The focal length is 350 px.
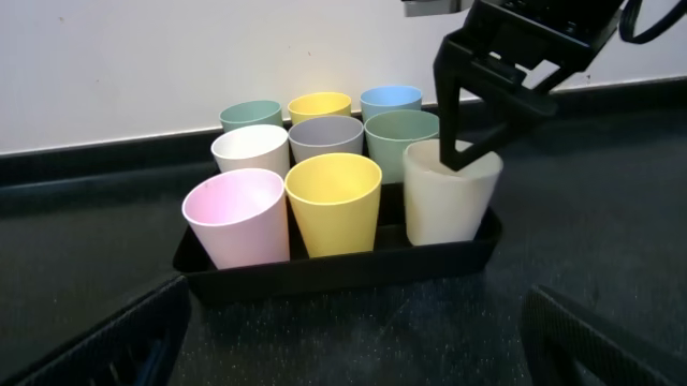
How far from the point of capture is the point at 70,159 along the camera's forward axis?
46.8 centimetres

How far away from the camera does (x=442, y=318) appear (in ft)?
0.820

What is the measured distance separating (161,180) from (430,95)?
0.381 m

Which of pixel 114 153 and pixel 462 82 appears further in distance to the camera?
pixel 114 153

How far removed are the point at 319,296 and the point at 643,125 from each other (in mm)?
511

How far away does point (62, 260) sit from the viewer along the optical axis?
1.121 feet

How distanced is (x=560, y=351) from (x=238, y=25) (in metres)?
0.446

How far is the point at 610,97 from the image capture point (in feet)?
1.604

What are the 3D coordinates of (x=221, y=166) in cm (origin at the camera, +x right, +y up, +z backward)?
(-10.4, 2.5, -31.6)

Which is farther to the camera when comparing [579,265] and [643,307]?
[579,265]

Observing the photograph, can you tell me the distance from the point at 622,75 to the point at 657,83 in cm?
4.9

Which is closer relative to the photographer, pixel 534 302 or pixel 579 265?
pixel 534 302

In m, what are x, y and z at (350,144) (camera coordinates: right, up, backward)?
(0.013, 0.045, -0.318)

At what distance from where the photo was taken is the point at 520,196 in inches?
14.33

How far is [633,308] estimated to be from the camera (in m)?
0.243

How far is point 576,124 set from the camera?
0.494 metres

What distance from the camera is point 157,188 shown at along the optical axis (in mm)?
442
